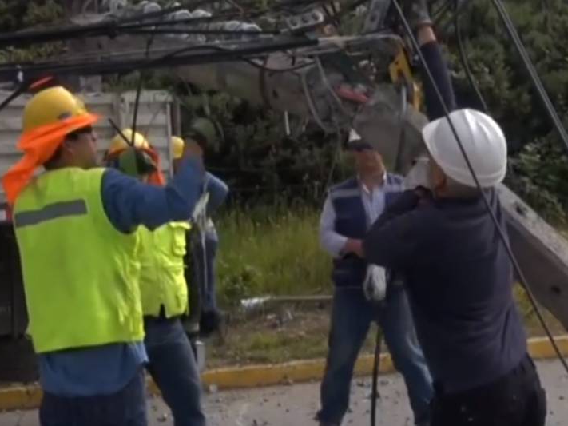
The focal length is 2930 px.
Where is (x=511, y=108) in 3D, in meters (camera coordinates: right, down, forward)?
(2.31, -1.06, 29.76)

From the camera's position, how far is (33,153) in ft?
33.6

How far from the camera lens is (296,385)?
2027 centimetres

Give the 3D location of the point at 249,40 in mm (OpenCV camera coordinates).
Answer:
(-129, -649, 11013)

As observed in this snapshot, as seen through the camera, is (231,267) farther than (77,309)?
Yes

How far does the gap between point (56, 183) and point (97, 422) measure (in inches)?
32.9

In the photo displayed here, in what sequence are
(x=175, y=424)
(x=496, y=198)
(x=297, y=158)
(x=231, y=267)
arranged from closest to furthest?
1. (x=496, y=198)
2. (x=175, y=424)
3. (x=231, y=267)
4. (x=297, y=158)

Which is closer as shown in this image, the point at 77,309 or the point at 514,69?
the point at 77,309

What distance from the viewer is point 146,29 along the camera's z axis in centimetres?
1139

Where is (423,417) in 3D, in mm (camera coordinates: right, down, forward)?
(742, 1091, 15622)

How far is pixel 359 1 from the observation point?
1073 centimetres

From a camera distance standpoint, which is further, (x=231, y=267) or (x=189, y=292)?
(x=231, y=267)

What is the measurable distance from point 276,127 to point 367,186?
13.3 metres

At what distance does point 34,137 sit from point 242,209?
18.6m

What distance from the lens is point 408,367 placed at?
1553 centimetres

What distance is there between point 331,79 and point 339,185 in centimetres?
553

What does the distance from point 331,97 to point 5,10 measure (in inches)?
819

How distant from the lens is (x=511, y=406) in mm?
9256

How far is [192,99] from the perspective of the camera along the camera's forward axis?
26.7m

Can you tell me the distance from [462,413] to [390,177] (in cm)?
667

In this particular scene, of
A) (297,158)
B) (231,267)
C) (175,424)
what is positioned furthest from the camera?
(297,158)

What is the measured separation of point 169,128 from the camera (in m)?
18.8

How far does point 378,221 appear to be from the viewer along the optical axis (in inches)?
378
